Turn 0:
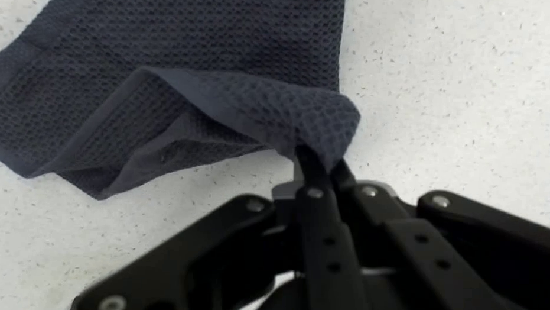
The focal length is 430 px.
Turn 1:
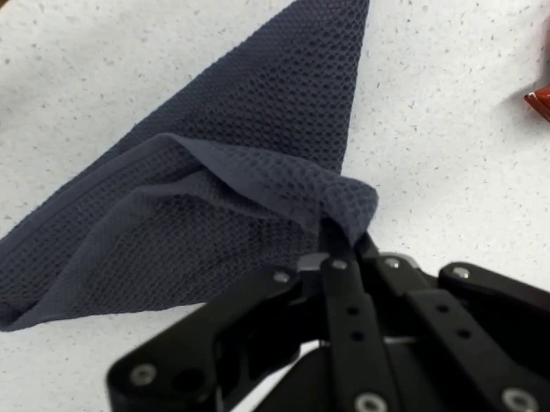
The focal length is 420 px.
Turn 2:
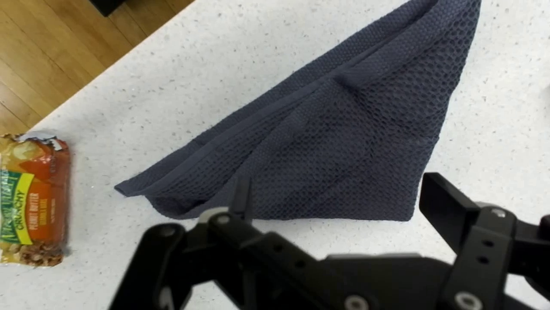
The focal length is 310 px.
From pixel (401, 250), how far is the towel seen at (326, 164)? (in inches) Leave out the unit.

6

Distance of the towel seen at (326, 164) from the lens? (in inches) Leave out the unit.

11

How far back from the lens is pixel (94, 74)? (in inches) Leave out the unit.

41

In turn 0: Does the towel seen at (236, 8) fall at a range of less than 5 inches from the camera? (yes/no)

No.

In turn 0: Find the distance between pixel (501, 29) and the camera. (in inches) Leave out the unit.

13

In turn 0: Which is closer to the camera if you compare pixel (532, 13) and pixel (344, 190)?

pixel (344, 190)

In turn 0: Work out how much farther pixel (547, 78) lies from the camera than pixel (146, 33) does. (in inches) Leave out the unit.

4

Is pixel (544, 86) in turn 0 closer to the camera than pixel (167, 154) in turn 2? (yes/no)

No.

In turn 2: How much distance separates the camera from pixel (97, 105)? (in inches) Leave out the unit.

10

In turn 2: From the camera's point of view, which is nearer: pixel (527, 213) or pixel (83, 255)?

pixel (83, 255)

